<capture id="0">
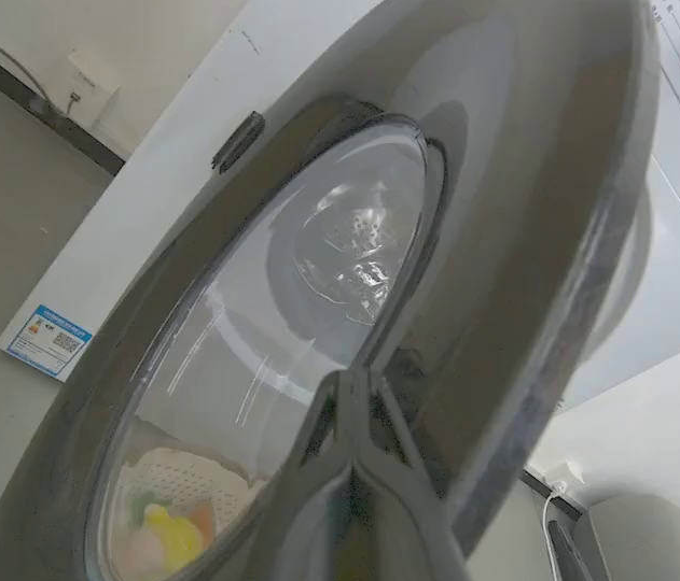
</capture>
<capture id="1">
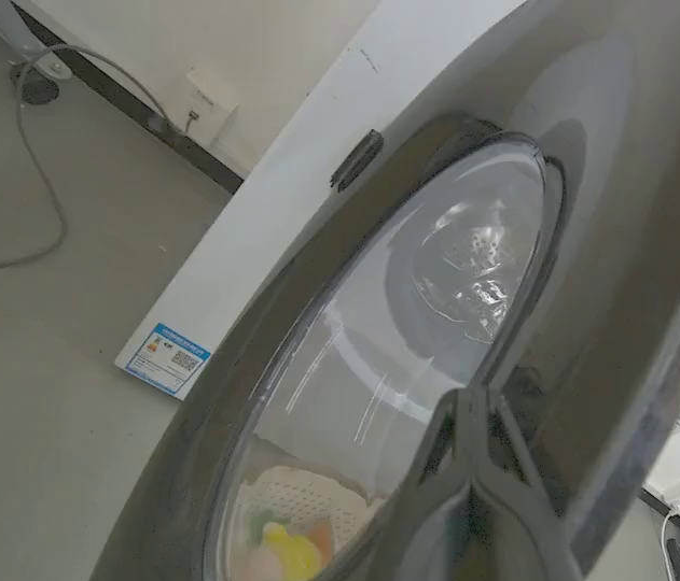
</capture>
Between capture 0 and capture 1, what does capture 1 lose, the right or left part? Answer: right
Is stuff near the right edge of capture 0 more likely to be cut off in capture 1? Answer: yes
